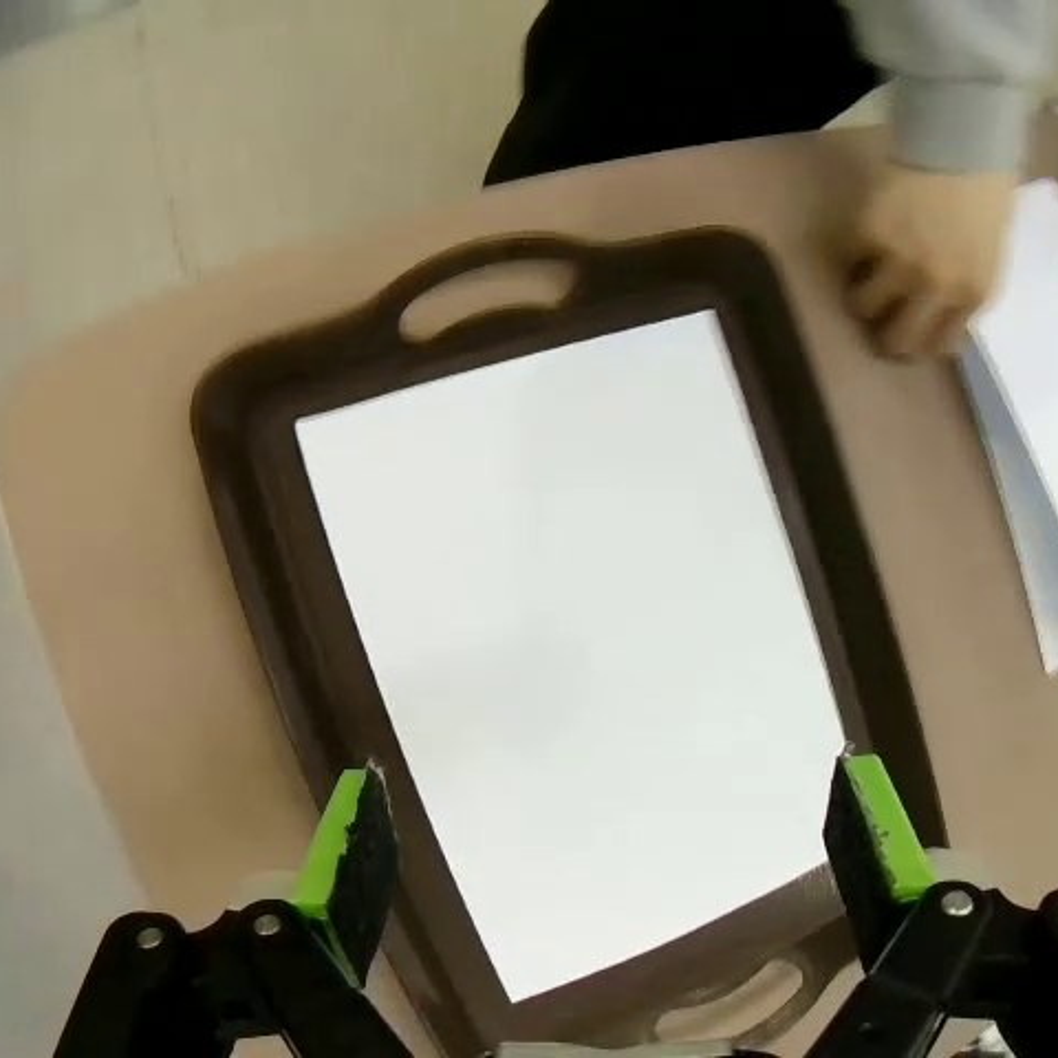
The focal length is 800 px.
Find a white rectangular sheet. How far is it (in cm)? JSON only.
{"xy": [554, 523], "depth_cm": 36.5}
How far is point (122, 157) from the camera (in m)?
1.117
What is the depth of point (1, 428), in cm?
30.9
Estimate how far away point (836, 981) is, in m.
0.389
